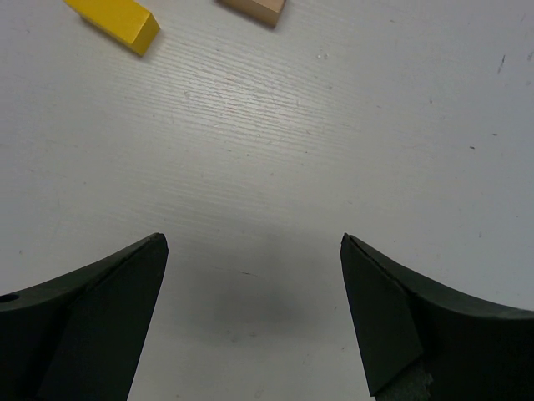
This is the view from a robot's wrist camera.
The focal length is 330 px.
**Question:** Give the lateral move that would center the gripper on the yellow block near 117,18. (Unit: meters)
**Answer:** Left 0.091 m

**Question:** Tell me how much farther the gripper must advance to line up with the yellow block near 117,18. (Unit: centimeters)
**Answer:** Around 14.3 cm

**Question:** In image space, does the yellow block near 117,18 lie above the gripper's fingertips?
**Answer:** Yes

